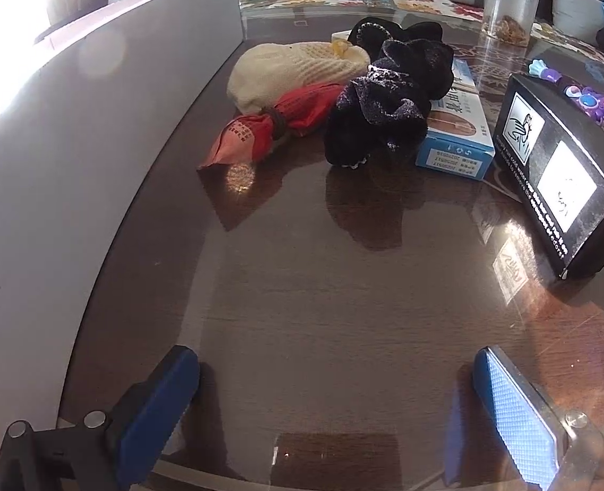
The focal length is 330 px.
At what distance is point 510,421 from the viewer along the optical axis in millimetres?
70

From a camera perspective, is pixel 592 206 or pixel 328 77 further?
pixel 328 77

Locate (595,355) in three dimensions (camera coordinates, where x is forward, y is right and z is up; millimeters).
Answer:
(96, 130, -49)

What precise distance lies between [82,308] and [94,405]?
0.05 m

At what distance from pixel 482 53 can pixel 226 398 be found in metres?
0.43

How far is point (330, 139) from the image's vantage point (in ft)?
0.51

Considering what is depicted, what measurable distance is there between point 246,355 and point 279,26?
17.31 inches

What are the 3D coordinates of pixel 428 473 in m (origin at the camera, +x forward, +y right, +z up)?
(0.084, 0.041, -0.077)

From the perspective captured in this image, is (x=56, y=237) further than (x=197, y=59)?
No

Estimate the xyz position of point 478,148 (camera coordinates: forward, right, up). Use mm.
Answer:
(149, 92, 52)

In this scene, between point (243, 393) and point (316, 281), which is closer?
point (243, 393)

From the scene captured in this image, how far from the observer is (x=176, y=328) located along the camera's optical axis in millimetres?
127

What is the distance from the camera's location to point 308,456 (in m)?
0.09

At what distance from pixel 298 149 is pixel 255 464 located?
16.5 centimetres

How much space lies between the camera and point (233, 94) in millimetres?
207

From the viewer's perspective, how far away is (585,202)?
97 millimetres

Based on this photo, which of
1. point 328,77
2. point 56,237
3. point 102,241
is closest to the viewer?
point 56,237

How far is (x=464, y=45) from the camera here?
32.3 centimetres

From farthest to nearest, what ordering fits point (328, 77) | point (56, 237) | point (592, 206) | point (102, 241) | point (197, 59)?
point (197, 59), point (328, 77), point (102, 241), point (56, 237), point (592, 206)

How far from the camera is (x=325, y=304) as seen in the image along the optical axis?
5.05 inches

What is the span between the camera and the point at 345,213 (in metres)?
0.16

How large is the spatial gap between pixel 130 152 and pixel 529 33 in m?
0.56

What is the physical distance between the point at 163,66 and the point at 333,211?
15.9 centimetres
